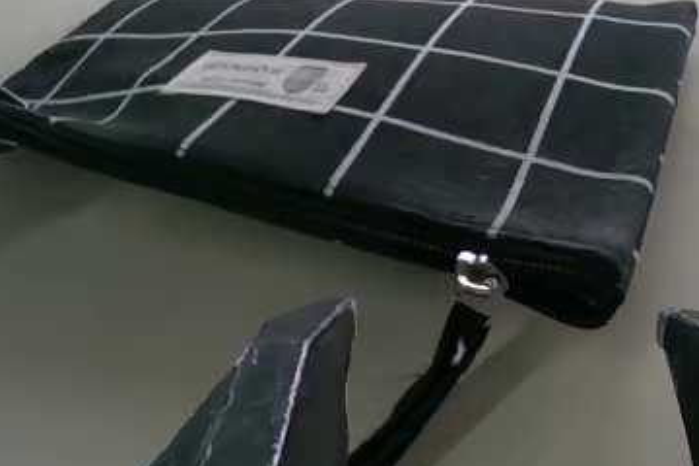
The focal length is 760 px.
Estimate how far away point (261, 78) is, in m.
0.211
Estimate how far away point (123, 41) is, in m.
0.248
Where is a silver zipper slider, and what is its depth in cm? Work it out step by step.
Location: (480, 282)
Opposite edges: (455, 271), (506, 294)
Span in pixels = √((506 − 455)² + (294 − 271)²) = 56 px
Actual span ≈ 1.1 cm
Depth = focal length × actual span ÷ span in pixels = 760 × 1.1 ÷ 56 = 14.9 cm
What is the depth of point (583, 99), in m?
0.189
